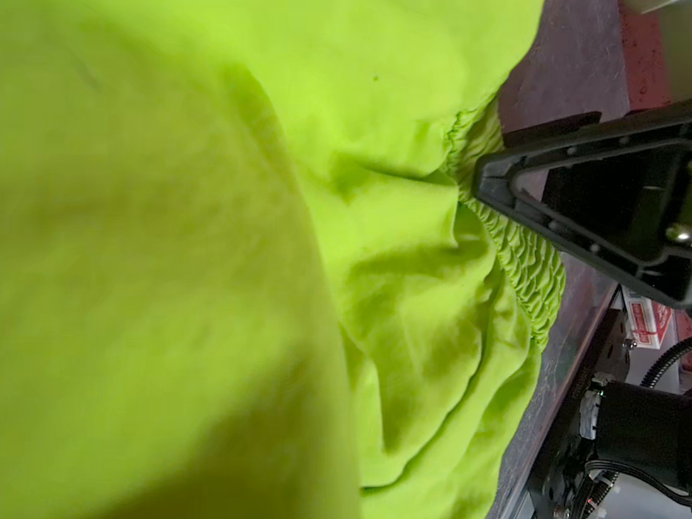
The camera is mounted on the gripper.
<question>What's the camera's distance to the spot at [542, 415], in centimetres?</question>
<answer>I'd say 34.8 cm.</answer>
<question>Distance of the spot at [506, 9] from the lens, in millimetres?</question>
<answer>139 mm from the camera.</answer>
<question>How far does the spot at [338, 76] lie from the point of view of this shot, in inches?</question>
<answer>4.6 in or so.</answer>
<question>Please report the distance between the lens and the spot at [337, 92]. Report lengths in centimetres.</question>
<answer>It's roughly 11.9 cm from the lens.</answer>
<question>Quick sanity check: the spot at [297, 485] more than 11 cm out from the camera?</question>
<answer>no</answer>
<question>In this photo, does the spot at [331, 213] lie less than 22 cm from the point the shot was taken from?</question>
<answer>yes</answer>
